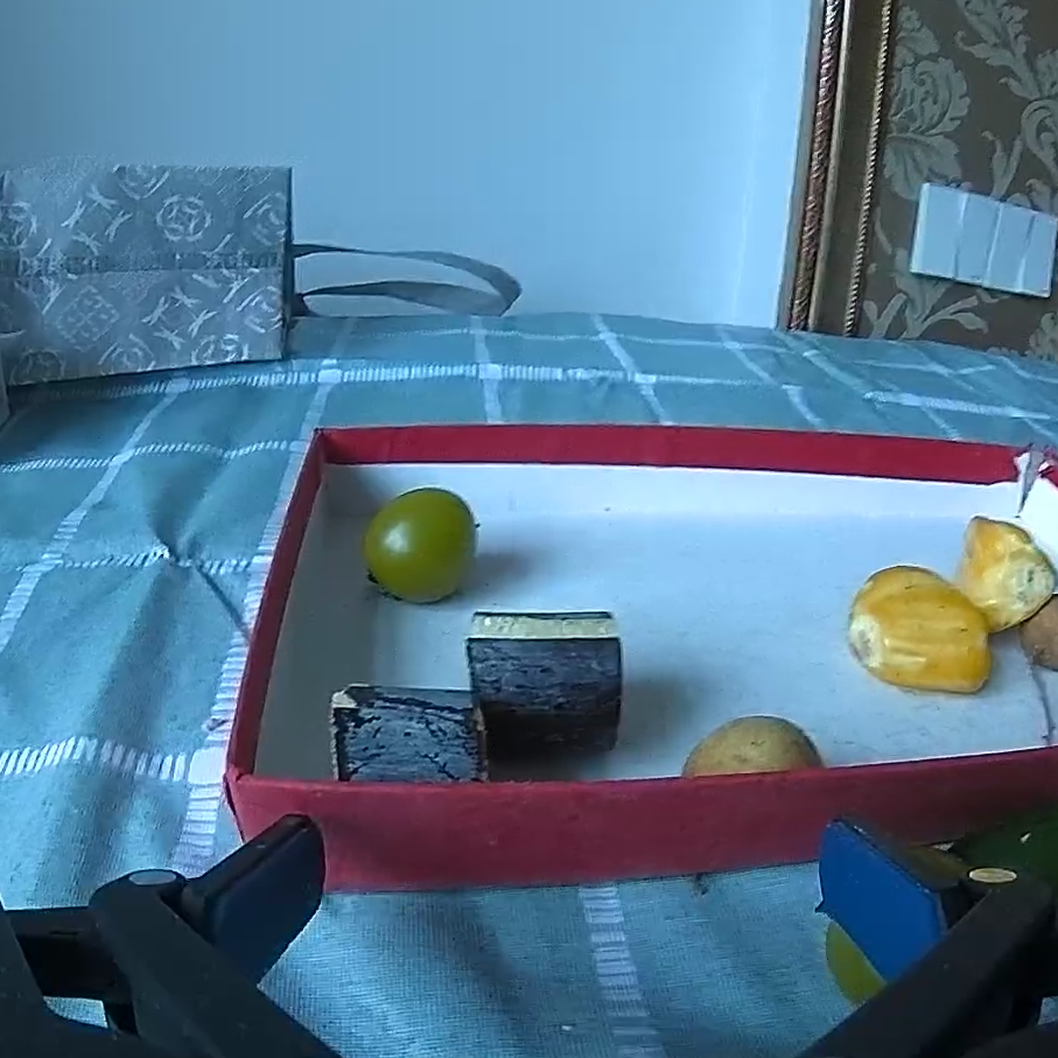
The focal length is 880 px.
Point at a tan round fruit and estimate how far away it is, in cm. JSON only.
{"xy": [750, 748], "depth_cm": 18.3}
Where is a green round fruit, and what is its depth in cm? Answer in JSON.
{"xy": [421, 544], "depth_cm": 25.6}
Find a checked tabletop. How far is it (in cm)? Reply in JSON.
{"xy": [36, 681], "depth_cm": 22.2}
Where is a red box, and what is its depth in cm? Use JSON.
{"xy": [538, 821], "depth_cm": 16.5}
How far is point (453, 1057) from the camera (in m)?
0.14
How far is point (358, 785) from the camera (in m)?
0.15
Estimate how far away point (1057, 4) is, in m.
0.61
